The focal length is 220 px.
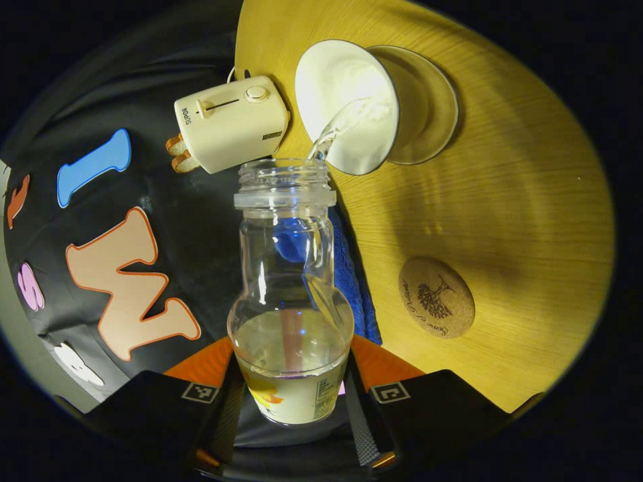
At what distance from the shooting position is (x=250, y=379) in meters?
0.082

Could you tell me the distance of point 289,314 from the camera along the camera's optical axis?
8.1 cm

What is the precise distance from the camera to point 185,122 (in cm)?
19.5

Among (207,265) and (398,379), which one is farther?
(207,265)

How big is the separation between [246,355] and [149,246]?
1.490 feet

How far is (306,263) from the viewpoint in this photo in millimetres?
82

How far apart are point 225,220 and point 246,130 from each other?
0.845ft

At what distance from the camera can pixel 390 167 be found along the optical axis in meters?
0.164

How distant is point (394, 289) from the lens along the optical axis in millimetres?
242

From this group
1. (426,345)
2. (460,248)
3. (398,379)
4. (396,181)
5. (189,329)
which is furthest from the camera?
(189,329)

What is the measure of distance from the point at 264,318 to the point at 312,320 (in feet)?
0.065

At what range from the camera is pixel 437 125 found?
0.097 m

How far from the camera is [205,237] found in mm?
419

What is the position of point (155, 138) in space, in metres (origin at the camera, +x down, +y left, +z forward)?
(-0.299, 0.398, 0.352)

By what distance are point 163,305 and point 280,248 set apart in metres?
0.488

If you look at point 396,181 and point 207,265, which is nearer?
point 396,181

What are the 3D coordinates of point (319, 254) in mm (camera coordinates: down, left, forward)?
(6, 1, 85)

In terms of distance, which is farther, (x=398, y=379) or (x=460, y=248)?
(x=460, y=248)

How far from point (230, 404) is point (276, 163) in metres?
0.119

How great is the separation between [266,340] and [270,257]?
0.132ft

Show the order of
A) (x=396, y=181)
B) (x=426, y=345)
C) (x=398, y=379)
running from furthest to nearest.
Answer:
(x=426, y=345)
(x=396, y=181)
(x=398, y=379)

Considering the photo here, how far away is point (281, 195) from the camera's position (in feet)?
0.242

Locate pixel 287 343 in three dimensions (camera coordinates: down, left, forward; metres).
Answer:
(0.048, 0.013, 0.078)
